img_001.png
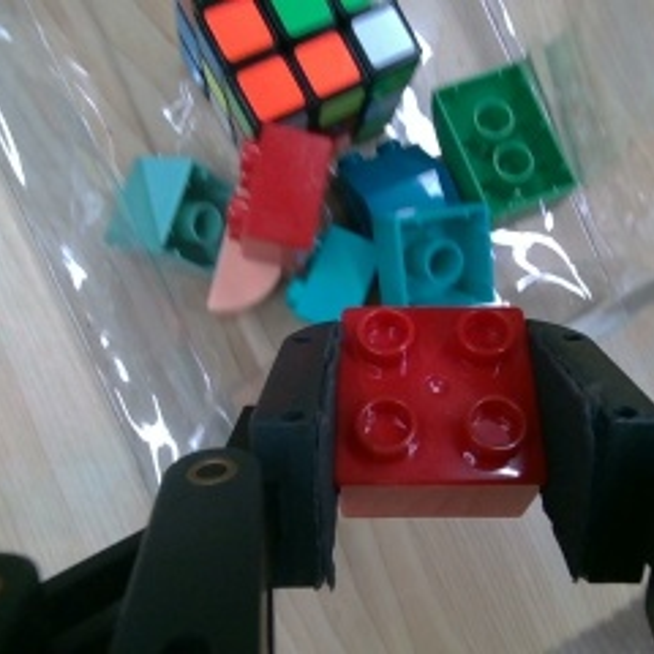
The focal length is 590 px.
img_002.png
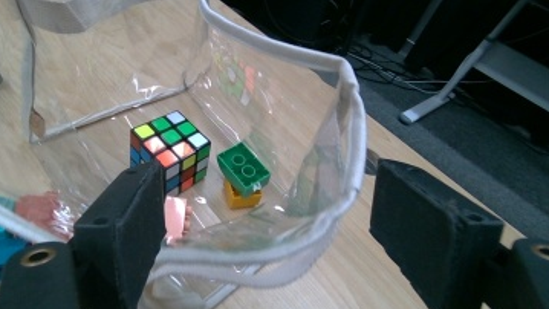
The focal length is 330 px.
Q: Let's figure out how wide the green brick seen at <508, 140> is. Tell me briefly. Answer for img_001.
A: About 0.036 metres across.
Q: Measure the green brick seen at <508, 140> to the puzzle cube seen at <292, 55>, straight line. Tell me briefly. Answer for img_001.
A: About 0.075 metres, straight-line.
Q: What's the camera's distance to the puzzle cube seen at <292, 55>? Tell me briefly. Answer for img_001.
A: The depth is 0.165 metres.
